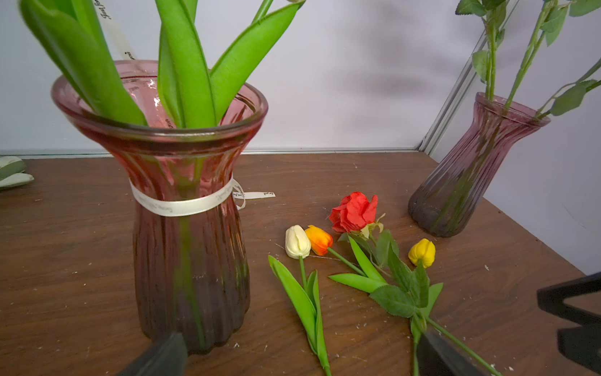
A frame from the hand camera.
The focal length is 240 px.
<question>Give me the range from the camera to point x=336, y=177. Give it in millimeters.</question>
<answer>528 mm</answer>
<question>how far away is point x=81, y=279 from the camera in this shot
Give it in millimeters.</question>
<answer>254 mm</answer>
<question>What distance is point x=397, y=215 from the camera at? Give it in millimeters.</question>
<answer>477 mm</answer>
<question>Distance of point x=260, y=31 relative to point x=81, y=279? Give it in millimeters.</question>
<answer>297 mm</answer>
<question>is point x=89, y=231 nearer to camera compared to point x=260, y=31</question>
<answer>No</answer>
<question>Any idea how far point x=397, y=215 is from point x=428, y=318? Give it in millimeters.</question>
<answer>201 mm</answer>
